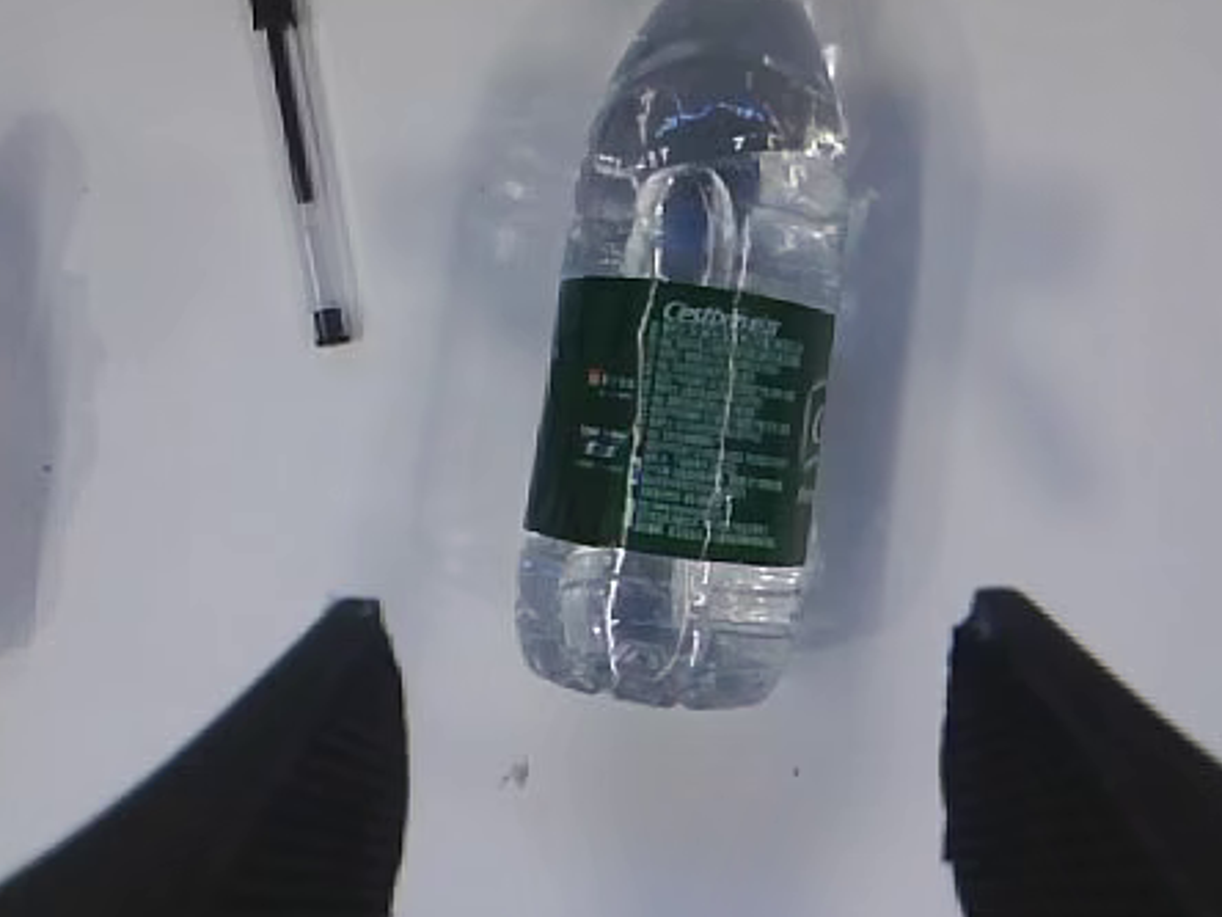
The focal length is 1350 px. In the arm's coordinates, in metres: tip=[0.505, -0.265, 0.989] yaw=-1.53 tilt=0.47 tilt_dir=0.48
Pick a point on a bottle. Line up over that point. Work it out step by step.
Bottle: at (675, 477)
Spot straight below the gripper: (814, 470)
Offset right in the image ~ -0.025 m
Offset up in the image ~ 0.000 m
Image right, in the arm's axes = (cos(yaw), sin(yaw)) = (cos(-1.53), sin(-1.53)) = (0.041, -0.999)
Image up, in the arm's axes = (-sin(yaw), cos(yaw)) = (0.999, 0.041)
Move = offset right * image right + offset up * image up = -0.025 * (0.041, -0.999) + 0.000 * (0.999, 0.041) = (-0.001, 0.025) m
Target = tip + move = (0.505, -0.265) + (-0.001, 0.025) = (0.504, -0.240) m
Length of the move = sqrt((-0.001)**2 + 0.025**2) = 0.025 m
Lined up before moving (within 0.02 m)? 0.025 >= 0.02, so no
